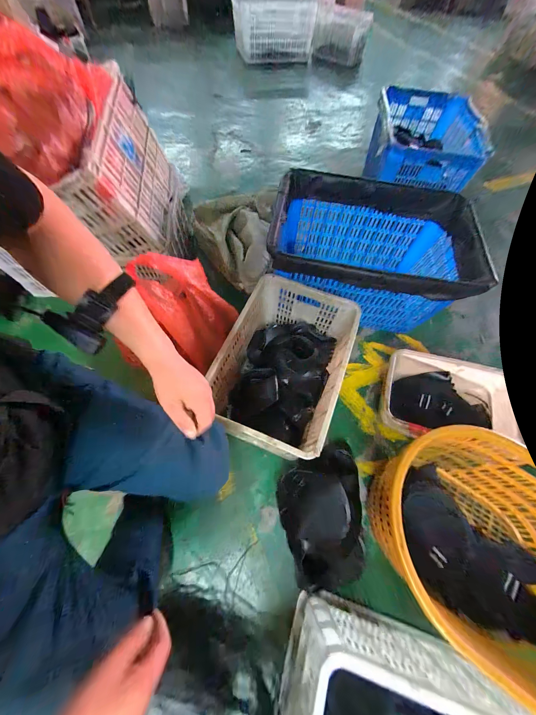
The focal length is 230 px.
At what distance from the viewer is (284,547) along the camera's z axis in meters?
0.72

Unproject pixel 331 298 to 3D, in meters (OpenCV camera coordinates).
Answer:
(0.222, -0.204, 0.815)

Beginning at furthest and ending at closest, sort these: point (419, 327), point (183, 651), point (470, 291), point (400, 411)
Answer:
1. point (419, 327)
2. point (400, 411)
3. point (470, 291)
4. point (183, 651)

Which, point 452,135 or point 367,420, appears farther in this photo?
point 452,135

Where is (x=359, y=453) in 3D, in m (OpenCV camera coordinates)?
(0.333, 0.348, 0.850)

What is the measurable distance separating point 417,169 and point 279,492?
5.422 feet

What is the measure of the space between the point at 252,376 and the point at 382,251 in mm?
921

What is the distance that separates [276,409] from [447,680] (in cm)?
68.3

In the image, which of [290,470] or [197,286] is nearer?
[197,286]

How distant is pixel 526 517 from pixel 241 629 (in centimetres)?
89.7

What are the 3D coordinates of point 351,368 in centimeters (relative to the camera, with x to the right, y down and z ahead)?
(35.7, 4.6, 100.1)

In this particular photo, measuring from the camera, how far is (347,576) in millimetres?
685

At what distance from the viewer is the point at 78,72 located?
599 mm

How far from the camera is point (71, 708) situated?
9.54 inches

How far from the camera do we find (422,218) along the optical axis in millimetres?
1024

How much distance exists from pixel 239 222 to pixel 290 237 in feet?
0.87

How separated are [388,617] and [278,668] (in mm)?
332

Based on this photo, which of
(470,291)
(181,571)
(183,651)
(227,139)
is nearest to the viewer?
(183,651)

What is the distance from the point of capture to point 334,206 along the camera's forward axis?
1062 millimetres

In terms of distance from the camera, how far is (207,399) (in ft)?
1.26

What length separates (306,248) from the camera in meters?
1.23

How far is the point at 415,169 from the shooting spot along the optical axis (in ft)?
3.97
